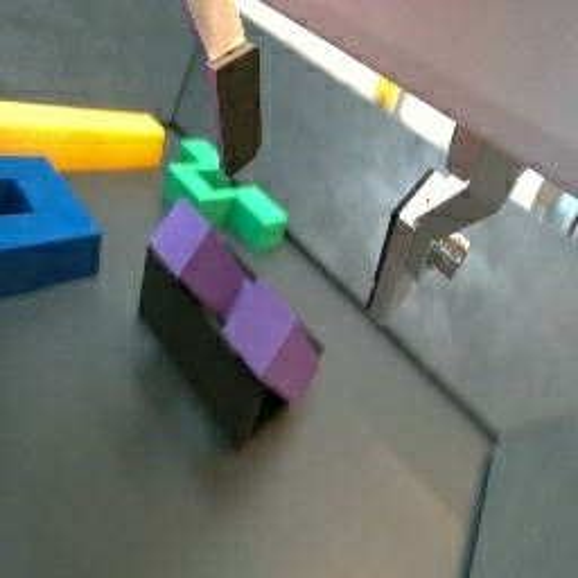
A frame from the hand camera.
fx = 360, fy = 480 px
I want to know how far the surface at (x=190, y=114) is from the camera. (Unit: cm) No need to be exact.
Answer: 56 cm.
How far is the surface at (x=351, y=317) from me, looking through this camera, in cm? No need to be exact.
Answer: 40 cm.
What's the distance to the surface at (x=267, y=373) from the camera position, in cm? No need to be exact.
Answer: 19 cm.
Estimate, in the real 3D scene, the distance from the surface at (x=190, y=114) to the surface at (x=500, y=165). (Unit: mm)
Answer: 552 mm.
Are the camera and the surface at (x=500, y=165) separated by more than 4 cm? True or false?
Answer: True.
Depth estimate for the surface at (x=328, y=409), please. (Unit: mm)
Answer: 295 mm.
